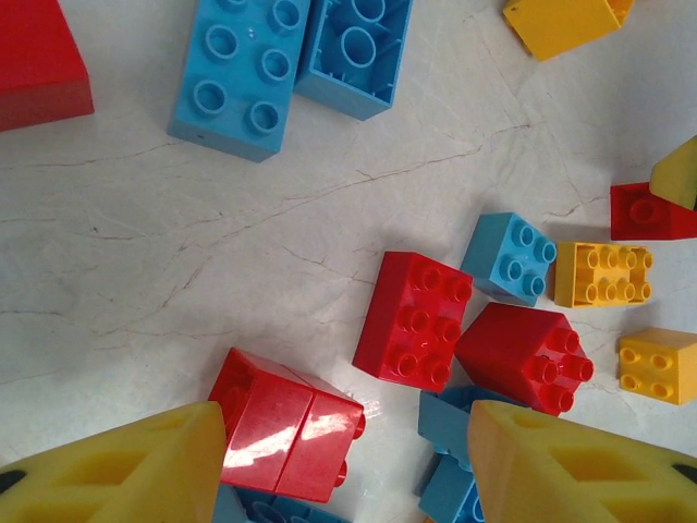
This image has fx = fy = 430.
Input: Given 200mm, is the glossy red brick located at x=285, y=428 nearer the camera than that? (Y/N)
Output: Y
Input: Is the yellow brick located at x=601, y=274 farther from the camera than the six-stud red brick located at x=414, y=318? (Y/N)
Output: Y
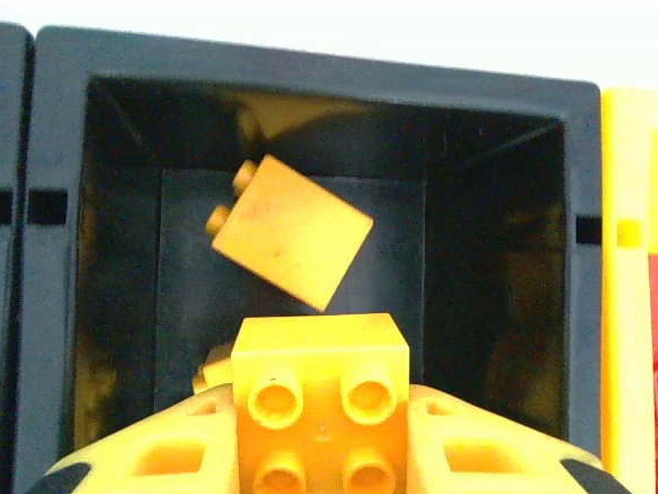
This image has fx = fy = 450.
Input: Given 200mm, is the yellow brick located at x=320, y=357 nearer the camera than that? (Y/N)
Output: Y
Input: Is the yellow bin located at x=628, y=174 farther from the camera than point x=473, y=232? (Y/N)
Output: N
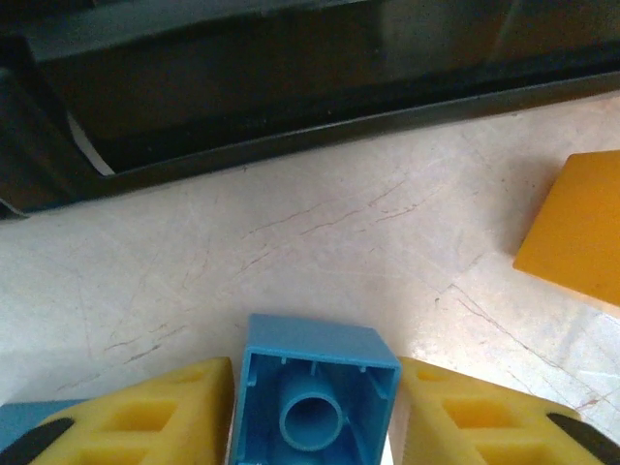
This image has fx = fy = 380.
Input: Given 40mm, is the small blue lego located at x=316, y=383 nearer the camera than that? (Y/N)
Output: N
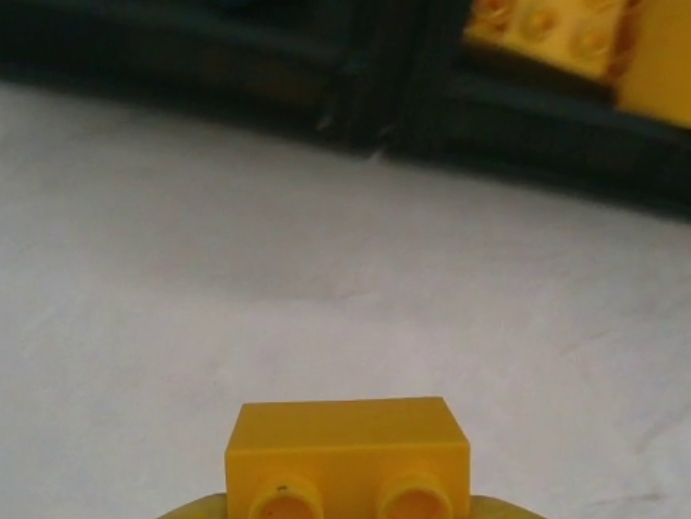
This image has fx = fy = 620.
Input: Given 100mm, is the containers located at x=371, y=79 nearer the camera than that? (Y/N)
Output: N
